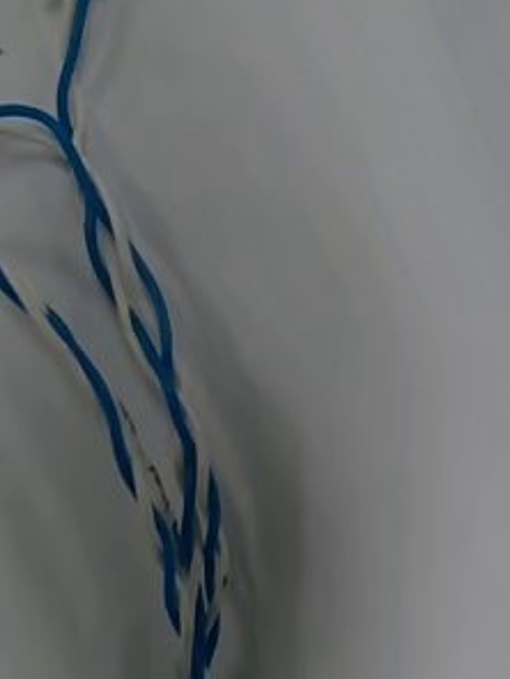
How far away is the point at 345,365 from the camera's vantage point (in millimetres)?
96

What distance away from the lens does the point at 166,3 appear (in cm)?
8.6

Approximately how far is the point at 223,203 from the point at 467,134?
0.03 metres

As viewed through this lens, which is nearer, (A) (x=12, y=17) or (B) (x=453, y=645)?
(A) (x=12, y=17)

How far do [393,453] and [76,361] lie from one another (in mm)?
35

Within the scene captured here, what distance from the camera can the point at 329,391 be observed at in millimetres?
97

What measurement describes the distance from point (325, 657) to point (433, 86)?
64 millimetres

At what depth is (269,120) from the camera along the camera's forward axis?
89mm

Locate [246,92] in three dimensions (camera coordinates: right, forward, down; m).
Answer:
(-0.001, 0.088, -0.024)

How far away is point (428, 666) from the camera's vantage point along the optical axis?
106 millimetres

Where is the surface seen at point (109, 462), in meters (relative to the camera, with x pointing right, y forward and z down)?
(-0.016, 0.097, 0.013)

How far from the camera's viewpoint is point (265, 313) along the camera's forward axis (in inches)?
3.70

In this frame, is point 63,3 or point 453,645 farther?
point 453,645

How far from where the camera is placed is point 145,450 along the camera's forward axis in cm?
9.7

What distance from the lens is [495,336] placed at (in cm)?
9.7

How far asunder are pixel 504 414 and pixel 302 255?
2.8 cm

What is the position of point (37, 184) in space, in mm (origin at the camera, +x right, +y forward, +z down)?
(-22, 89, -15)

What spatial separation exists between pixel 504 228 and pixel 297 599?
4.6 cm

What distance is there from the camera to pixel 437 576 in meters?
0.10

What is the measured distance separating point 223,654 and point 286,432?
0.03 metres
